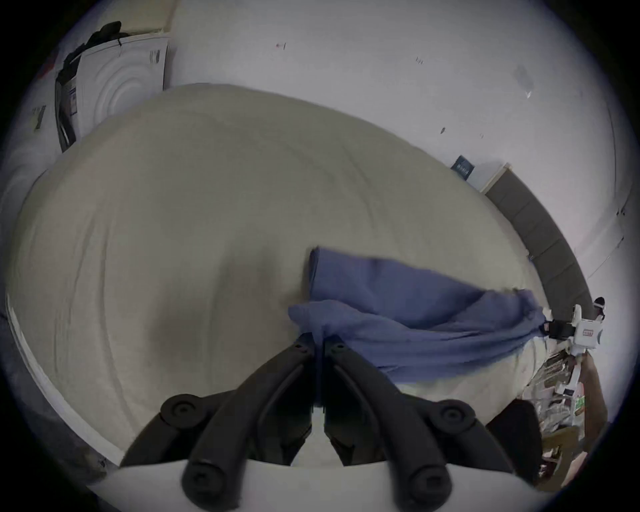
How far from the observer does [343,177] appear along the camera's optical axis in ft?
0.988

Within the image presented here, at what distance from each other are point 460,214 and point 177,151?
2.220 feet

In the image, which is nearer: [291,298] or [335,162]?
[291,298]

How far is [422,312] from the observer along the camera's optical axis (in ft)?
0.613

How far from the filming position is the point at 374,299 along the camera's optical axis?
0.577ft

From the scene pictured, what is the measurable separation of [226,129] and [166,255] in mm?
296

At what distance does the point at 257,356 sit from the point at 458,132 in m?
1.389

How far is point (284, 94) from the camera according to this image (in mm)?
732

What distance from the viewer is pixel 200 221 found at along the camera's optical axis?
0.171 metres

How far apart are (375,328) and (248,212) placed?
0.174 metres

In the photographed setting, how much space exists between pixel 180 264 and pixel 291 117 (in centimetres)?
49.3

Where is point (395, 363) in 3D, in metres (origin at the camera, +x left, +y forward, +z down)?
(-0.067, 0.143, 0.095)

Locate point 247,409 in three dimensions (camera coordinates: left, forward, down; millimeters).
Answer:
(24, 46, 51)

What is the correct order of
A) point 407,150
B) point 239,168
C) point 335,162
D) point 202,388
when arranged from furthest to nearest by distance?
point 407,150 > point 335,162 > point 239,168 > point 202,388

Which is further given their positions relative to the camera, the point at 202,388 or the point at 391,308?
the point at 391,308

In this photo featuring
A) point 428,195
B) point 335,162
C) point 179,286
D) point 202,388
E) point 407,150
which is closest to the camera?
point 202,388

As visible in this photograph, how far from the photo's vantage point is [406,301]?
7.33 inches

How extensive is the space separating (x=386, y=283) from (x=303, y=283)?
0.280ft

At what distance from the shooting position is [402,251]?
0.802 ft

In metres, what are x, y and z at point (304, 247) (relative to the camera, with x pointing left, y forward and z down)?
(0.016, 0.197, -0.010)

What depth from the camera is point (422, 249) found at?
0.867 ft

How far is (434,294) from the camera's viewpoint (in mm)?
200

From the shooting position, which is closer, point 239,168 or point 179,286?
point 179,286
